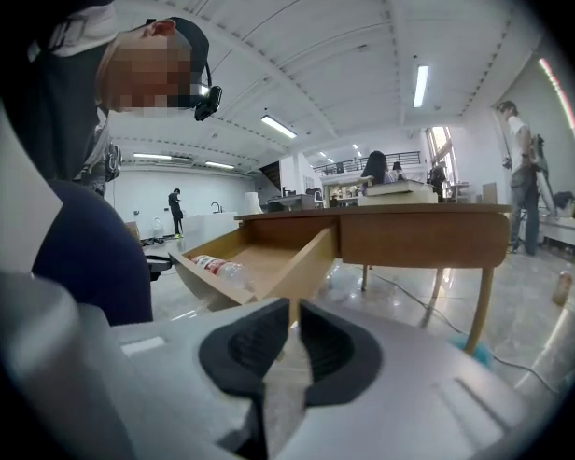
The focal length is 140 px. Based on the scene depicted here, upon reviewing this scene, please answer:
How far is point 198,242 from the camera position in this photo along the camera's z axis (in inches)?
93.51

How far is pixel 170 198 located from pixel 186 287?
4.434 m

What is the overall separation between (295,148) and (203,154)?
3201 mm

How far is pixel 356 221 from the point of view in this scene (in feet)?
0.880

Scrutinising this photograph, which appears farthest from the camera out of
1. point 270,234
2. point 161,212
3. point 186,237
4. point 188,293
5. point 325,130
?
point 161,212

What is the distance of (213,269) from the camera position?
0.230 meters

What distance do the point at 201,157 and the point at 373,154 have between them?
5400mm

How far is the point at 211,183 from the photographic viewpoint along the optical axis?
537.0 centimetres

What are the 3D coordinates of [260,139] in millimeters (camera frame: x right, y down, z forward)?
(-836, -2783, 3870)

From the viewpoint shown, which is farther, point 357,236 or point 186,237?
point 186,237

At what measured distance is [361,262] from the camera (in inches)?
11.38

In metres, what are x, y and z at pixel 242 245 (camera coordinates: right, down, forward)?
(-0.162, 0.057, 0.491)

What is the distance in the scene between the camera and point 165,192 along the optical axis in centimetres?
415.0

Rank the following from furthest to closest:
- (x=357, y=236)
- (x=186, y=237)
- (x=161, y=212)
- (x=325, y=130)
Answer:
(x=161, y=212) → (x=325, y=130) → (x=186, y=237) → (x=357, y=236)

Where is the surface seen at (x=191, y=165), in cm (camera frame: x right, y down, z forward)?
(-362.1, -241.6, 449.0)

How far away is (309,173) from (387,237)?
6.884m

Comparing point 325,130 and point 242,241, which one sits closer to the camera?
point 242,241

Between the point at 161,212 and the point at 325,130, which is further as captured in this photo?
the point at 161,212

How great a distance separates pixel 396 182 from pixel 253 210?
55.8 cm

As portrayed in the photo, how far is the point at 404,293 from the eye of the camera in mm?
590

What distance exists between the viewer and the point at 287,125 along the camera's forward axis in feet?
11.055

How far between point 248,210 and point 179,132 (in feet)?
14.205

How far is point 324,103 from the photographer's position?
8.091 ft
